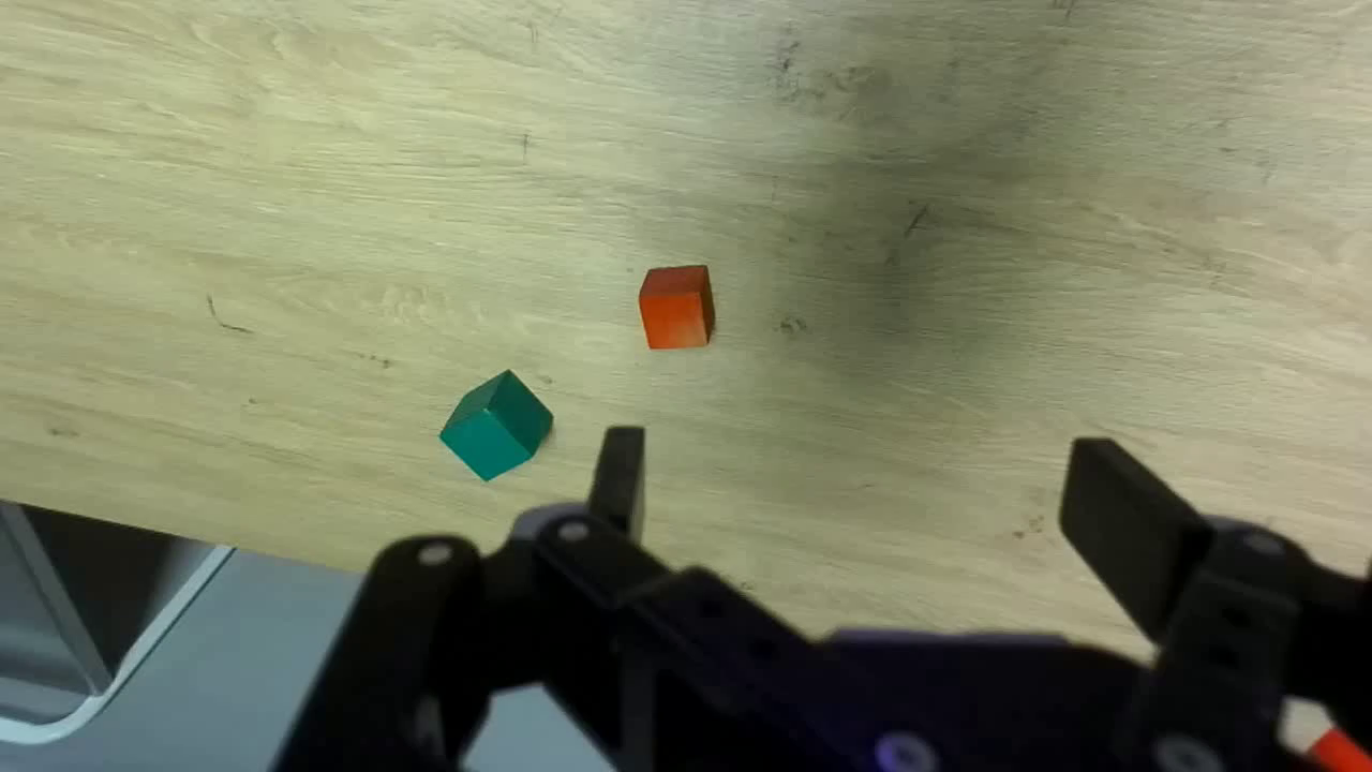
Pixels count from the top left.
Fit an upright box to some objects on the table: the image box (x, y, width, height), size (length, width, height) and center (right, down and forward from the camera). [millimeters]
- orange cube: [639, 265, 76, 85], [43, 41, 30], [-4, -52, 511] mm
- teal cube: [439, 370, 113, 110], [57, 56, 41], [-140, 28, 584] mm

